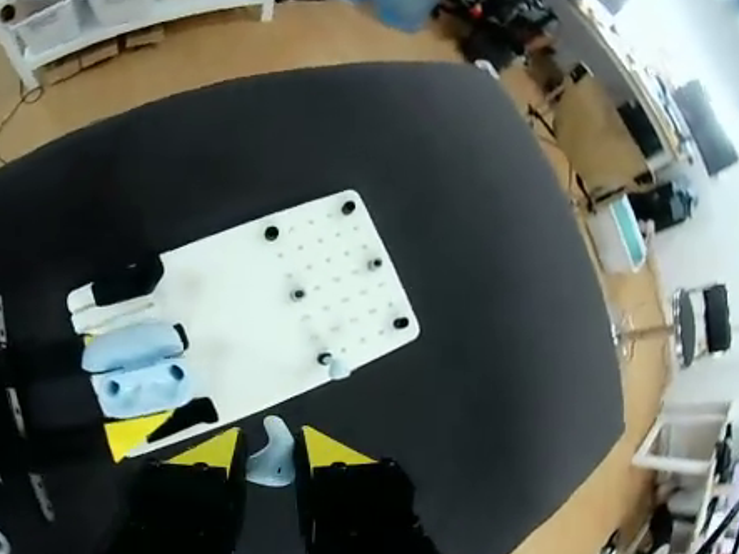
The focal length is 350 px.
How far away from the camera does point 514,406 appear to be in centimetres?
37.3

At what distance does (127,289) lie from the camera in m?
0.229

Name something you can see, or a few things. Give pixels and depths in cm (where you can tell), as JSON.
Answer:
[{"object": "small light-blue earbud", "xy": [272, 456]}, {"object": "case", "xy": [134, 367], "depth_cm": 22.6}]

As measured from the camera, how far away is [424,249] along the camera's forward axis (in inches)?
14.57

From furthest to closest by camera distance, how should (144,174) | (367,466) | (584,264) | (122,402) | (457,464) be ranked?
(584,264) → (457,464) → (144,174) → (122,402) → (367,466)

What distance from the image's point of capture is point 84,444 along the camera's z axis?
206mm

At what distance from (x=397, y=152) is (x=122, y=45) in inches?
62.00

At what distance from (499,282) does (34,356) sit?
497mm

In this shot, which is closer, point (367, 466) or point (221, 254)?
point (367, 466)

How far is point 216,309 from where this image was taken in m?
0.275

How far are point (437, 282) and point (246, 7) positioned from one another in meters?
1.779

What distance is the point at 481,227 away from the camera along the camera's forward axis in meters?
0.409

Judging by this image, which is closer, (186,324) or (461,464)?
(186,324)

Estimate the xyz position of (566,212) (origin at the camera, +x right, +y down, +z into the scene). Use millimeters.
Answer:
(318, -104, 493)

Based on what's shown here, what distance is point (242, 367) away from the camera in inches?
10.70

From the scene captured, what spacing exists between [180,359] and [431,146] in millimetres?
363

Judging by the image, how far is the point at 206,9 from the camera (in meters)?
1.089

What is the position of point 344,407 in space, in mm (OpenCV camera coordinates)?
(-19, 117, 303)
